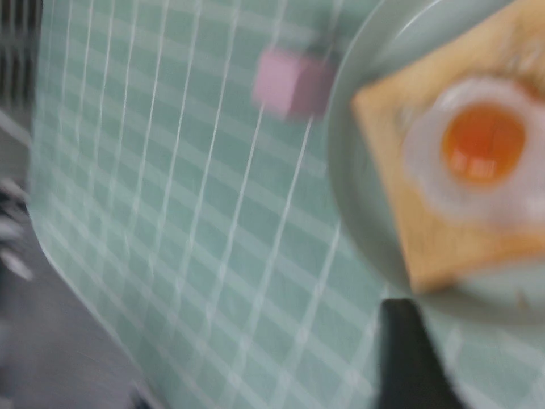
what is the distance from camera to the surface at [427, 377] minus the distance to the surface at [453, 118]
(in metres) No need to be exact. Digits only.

-0.14

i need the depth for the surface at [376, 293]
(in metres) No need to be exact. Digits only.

0.30

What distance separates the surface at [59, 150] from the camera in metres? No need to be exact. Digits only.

0.64

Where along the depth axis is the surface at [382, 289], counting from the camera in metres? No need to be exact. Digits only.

0.30

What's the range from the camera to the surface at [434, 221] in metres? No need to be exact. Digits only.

0.25

